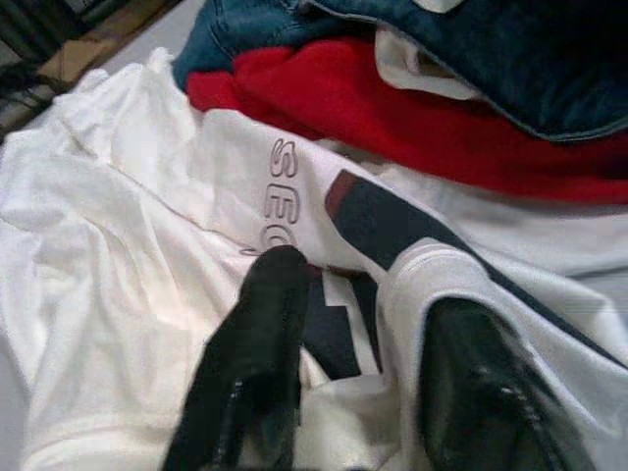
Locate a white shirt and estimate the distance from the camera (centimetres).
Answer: [128, 245], 21.4 cm
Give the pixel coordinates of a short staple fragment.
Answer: I don't see a short staple fragment.
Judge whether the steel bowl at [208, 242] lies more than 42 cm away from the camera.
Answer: No steel bowl in view, so I can't say.
